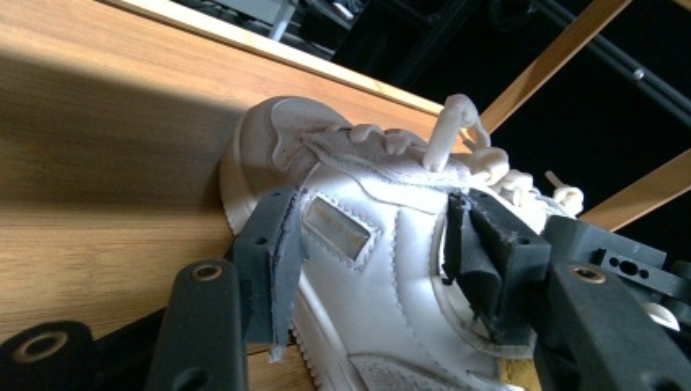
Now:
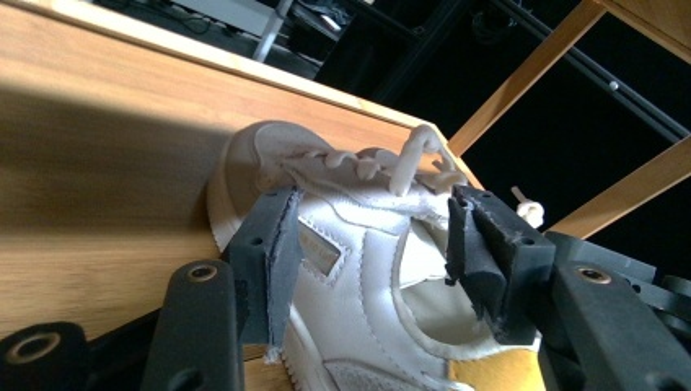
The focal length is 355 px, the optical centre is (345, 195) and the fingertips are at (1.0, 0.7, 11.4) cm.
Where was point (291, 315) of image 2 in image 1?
[312, 304]
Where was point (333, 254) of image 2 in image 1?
[361, 236]
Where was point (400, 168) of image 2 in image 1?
[435, 140]
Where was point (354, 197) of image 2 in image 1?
[384, 173]
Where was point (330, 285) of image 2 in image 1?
[358, 271]
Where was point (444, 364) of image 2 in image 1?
[494, 363]
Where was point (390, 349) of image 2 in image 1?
[428, 344]
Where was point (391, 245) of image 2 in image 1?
[428, 225]
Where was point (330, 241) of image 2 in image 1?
[357, 222]
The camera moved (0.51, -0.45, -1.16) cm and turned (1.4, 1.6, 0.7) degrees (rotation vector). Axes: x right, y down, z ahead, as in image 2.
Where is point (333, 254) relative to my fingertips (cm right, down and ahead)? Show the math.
Match in image 1: (361, 236)
Lens distortion: small
Without the rotation = (361, 236) rotated by (-1.4, -1.6, -0.7) degrees = (352, 245)
Disparity in x = 352 - 333 = 19 px
Pixels from centre = 352 - 345 = 7 px
Depth = (focal length · move right - pixels from centre · move ahead) / disparity = (355 · 0.51 - 7 · (-1.16)) / 19 = (181.05 - (-8.12)) / 19 = 189.17 / 19 = 10.0 cm
Right of the camera = (x - centre x) · depth / focal length = (333 - 345) · 10.0 / 355 = -0.3 cm
Down from the camera = (y - centre y) · depth / focal length = (254 - 195) · 10.0 / 355 = 1.7 cm
From the fingertips = (right, down, depth) - fingertips = (-0.3, 1.7, 10.0) - (1.0, 0.7, 11.4) = (-1.3, 1.0, -1.4) cm
Between the fingers? yes
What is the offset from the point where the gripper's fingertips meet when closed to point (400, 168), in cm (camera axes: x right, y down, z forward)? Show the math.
Match in image 1: (435, 140)
Lens distortion: small
Without the rotation = (435, 140) rotated by (-1.4, -1.6, -0.7) degrees = (424, 148)
Disparity in x = 424 - 400 = 24 px
Pixels from centre = 424 - 345 = 79 px
Depth = (focal length · move right - pixels from centre · move ahead) / disparity = (355 · 0.51 - 79 · (-1.16)) / 24 = (181.05 - (-91.64)) / 24 = 272.69 / 24 = 11.4 cm
Right of the camera = (x - centre x) · depth / focal length = (400 - 345) · 11.4 / 355 = 1.8 cm
Down from the camera = (y - centre y) · depth / focal length = (168 - 195) · 11.4 / 355 = -0.9 cm
From the fingertips = (right, down, depth) - fingertips = (1.8, -0.9, 11.4) - (1.0, 0.7, 11.4) = (0.8, -1.6, 0.0) cm
Between the fingers? maybe
